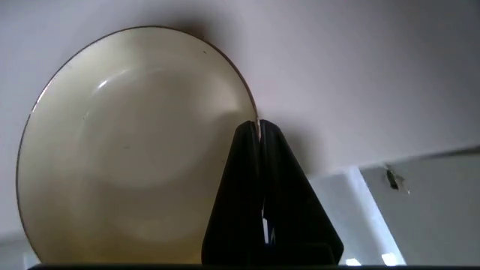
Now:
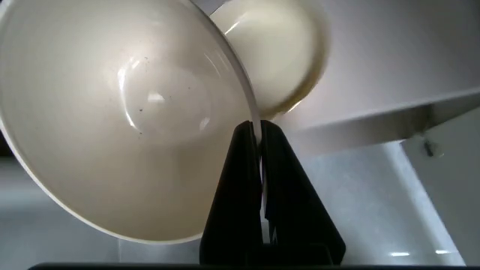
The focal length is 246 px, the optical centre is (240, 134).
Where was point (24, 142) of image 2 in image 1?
out of view
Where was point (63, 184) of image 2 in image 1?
out of view
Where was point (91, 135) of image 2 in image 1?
out of view
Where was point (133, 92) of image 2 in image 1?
out of view
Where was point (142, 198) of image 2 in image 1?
out of view
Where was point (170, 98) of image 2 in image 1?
out of view
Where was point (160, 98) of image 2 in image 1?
out of view
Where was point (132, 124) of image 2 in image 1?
out of view
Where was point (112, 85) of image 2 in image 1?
out of view
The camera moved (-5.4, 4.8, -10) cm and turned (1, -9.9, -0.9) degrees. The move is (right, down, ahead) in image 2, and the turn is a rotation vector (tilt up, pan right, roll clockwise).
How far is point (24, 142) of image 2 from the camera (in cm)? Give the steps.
Same point in image 1: out of view, so can't triangulate
Depth ≈ 15.6 cm
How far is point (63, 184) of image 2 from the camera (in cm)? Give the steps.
Same point in image 1: out of view, so can't triangulate
Depth ≈ 16.5 cm
